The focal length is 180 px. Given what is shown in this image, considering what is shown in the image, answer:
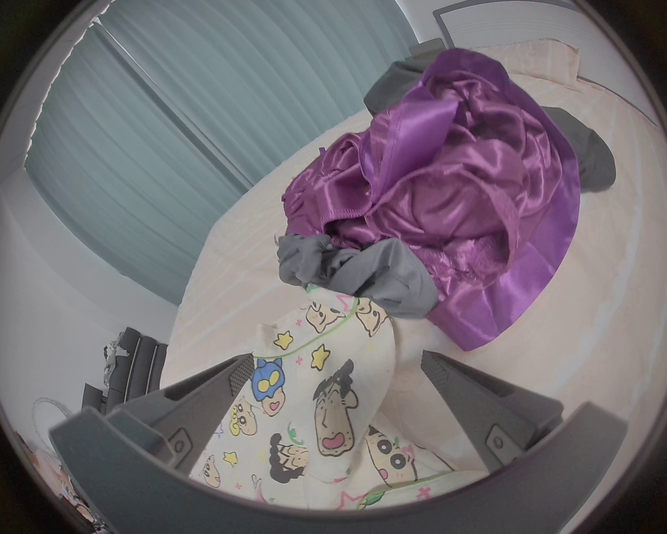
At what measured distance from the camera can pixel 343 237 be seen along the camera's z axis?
0.163 meters

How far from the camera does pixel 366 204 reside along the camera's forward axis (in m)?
0.139

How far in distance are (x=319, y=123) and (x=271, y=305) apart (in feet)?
4.336

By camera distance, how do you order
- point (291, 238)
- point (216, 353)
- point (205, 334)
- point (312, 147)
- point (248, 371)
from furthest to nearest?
point (312, 147) > point (205, 334) > point (216, 353) > point (291, 238) > point (248, 371)

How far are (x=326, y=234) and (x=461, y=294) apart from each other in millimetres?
114

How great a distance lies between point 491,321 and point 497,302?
13mm

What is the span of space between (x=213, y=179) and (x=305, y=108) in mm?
809

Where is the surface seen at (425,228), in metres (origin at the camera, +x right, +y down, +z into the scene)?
(0.058, -0.024, 0.104)

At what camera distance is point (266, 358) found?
162mm

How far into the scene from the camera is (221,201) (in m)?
1.192

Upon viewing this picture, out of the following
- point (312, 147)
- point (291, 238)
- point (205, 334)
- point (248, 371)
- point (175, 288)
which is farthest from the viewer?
point (175, 288)

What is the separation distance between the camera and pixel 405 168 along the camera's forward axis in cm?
9.7

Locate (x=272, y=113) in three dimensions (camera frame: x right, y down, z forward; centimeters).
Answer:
(-39.6, -99.5, 91.2)

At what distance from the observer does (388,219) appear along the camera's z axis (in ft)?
0.399

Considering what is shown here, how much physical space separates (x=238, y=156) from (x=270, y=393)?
136.0 centimetres

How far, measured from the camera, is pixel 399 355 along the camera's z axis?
0.395 feet

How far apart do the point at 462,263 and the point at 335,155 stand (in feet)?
0.625

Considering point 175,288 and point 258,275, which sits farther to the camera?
point 175,288

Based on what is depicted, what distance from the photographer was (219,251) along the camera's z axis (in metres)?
0.548

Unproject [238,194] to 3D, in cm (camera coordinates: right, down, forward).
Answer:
(-71.0, -54.3, 120.4)

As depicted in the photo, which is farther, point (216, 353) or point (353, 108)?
point (353, 108)

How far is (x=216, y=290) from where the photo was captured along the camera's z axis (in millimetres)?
376

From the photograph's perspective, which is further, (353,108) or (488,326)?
(353,108)
